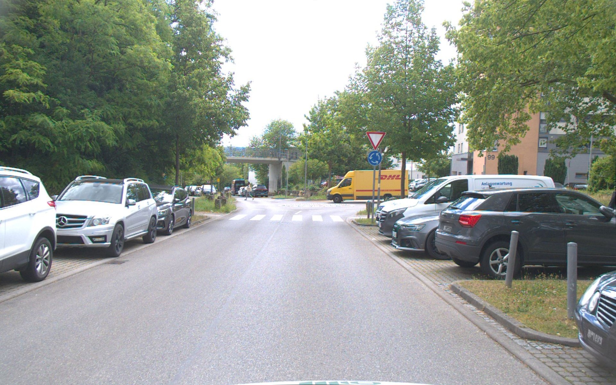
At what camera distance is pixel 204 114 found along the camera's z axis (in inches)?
780

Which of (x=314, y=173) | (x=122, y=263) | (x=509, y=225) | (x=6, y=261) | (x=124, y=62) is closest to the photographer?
(x=6, y=261)

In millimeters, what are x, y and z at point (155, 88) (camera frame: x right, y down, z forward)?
(-6147, -3750, 20169)

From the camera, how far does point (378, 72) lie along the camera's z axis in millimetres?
21578

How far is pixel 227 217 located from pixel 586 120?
62.8 feet

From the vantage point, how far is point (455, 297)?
7361 mm

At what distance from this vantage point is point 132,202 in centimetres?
1207

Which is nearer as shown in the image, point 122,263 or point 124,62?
point 122,263

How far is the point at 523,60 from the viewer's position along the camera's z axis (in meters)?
7.46

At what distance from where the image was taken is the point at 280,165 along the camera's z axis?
7807 cm

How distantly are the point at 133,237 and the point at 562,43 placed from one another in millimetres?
9786

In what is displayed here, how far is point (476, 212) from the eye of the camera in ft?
28.8

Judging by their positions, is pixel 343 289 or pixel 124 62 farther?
pixel 124 62

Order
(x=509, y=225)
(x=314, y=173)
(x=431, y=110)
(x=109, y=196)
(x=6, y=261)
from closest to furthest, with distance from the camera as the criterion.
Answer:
(x=6, y=261) → (x=509, y=225) → (x=109, y=196) → (x=431, y=110) → (x=314, y=173)

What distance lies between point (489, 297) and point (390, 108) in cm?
1806

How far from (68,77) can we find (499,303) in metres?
16.1

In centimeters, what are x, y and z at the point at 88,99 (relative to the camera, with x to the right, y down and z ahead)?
(-851, -325, 1965)

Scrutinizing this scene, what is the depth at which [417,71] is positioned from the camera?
2070 cm

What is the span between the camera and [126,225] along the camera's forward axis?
38.1 ft

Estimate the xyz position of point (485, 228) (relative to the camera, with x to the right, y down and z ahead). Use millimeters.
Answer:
(2881, 623, 8650)

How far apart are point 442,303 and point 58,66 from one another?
15.6 m

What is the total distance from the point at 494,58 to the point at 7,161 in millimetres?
17222

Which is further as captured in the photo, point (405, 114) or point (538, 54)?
point (405, 114)
